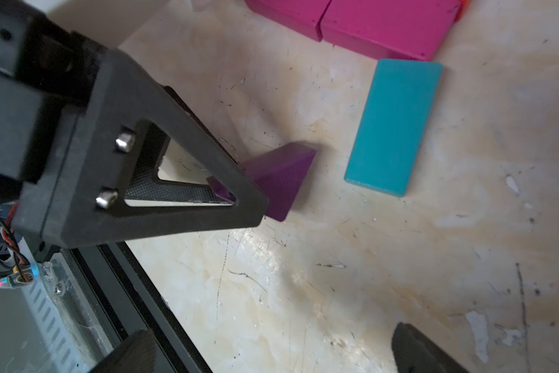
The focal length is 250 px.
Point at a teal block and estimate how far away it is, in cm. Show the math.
Location: (405, 81)
Endpoints: (363, 113), (423, 131)
Size in pixels = √((423 − 363)² + (131 − 113)²) = 63 px
Actual size ≈ 2.9 cm
Distance = focal length × actual size / size in pixels = 250 × 2.9 / 63 = 11.5 cm
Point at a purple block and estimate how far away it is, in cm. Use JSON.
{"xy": [278, 171], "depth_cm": 12.9}
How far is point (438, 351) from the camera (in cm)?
7.7
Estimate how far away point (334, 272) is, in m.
0.14
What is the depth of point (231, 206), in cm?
11.7
